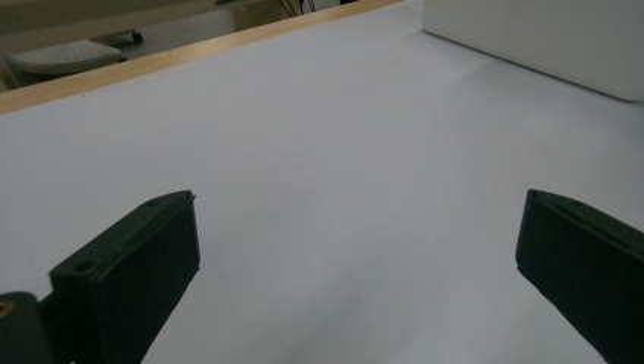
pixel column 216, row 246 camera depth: 19.4 cm
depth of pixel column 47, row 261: 18.4 cm
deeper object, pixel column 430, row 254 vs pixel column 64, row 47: Pixel column 64, row 47
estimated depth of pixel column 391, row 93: 32.9 cm
